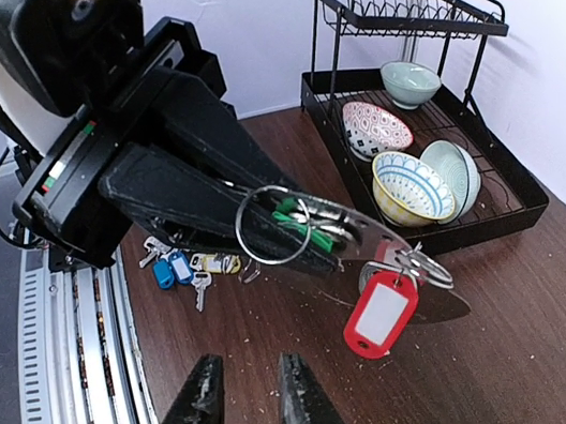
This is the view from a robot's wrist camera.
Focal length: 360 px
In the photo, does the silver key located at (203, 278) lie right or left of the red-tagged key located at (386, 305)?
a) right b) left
b
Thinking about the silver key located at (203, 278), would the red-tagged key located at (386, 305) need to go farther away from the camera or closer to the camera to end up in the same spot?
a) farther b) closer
a
